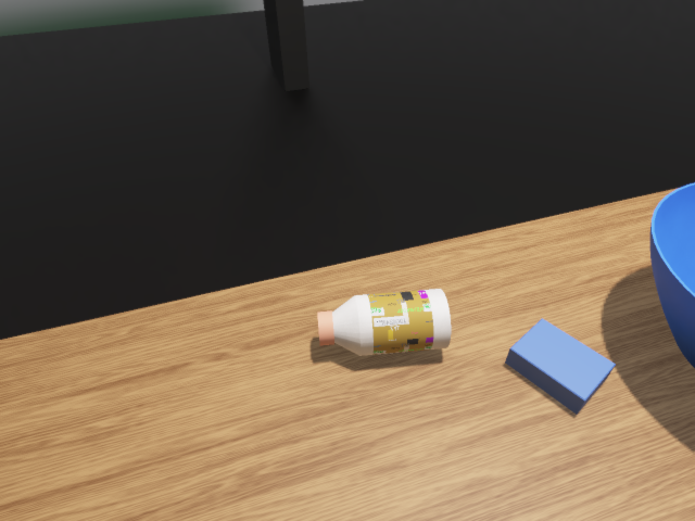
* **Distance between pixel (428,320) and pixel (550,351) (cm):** 10.9
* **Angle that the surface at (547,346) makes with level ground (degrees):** 0
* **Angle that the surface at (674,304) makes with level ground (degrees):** 65
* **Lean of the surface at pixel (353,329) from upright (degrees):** 35
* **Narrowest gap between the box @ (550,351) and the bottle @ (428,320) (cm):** 5.2
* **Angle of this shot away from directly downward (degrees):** 48
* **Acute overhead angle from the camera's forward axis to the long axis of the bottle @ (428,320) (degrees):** 86
